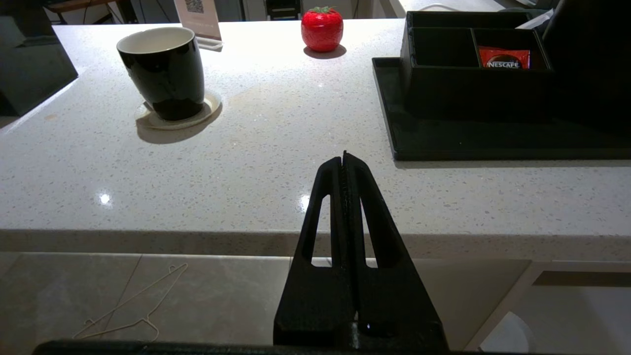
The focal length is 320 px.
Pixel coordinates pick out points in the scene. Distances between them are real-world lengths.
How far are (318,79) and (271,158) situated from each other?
19.7 cm

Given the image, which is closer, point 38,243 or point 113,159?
point 38,243

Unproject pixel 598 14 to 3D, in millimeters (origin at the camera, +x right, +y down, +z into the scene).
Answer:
(309, -178, 340)

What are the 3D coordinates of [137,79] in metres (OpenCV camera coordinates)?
(-0.208, -0.116, 0.374)

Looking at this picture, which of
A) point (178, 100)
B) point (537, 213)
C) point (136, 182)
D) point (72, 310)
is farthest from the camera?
point (72, 310)

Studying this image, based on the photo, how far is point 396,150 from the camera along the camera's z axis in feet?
1.066

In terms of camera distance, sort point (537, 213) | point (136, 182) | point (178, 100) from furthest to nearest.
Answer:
point (178, 100) > point (136, 182) > point (537, 213)

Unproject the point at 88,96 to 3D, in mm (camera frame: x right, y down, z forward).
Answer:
(-341, -123, 479)

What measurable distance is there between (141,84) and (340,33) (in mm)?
329

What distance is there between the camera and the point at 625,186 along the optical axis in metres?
0.295

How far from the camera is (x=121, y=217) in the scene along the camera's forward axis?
290 millimetres

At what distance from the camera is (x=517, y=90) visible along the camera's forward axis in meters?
0.367

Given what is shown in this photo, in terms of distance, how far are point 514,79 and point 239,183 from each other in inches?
12.97

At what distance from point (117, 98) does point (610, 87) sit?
0.638m

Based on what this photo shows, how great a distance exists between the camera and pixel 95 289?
1108 mm

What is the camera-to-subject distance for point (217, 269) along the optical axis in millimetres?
1169

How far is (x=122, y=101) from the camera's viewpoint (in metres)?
0.461

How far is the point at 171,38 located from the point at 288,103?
0.167 metres

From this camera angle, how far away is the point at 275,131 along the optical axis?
38.3 cm

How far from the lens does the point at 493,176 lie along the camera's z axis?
312mm

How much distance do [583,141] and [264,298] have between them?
0.958 m

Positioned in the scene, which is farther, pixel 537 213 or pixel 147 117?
pixel 147 117
